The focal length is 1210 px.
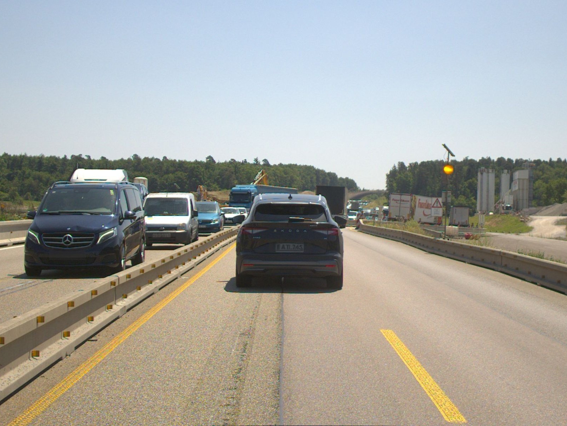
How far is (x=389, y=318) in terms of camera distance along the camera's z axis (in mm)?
15736

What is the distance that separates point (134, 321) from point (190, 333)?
5.11 ft

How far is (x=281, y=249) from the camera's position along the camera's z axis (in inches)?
748

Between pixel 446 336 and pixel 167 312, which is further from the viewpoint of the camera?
pixel 167 312

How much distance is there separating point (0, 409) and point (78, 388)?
129 cm

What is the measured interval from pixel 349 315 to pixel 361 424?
788 cm

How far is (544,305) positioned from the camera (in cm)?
1915

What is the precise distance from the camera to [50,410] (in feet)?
28.5

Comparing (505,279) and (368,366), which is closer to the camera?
(368,366)

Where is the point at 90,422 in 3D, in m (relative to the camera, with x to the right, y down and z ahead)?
(-1.32, 1.42, 8.31)

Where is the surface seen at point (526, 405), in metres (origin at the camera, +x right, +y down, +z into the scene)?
(1.85, 1.45, 9.22)

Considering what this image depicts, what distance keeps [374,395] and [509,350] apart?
357 centimetres

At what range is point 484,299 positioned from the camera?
19.6m

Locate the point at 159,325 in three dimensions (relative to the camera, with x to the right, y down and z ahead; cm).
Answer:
(-148, 133, 1454)

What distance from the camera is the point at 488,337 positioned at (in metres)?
13.8

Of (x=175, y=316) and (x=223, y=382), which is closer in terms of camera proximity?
(x=223, y=382)

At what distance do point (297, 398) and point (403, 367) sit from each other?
6.60ft

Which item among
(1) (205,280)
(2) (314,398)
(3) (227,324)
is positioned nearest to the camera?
(2) (314,398)

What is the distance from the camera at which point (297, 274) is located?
19.2m

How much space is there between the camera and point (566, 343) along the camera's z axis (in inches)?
536

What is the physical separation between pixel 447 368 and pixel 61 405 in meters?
3.83

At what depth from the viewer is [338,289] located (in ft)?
67.9

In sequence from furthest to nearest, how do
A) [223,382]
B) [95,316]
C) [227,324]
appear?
[227,324] > [95,316] > [223,382]
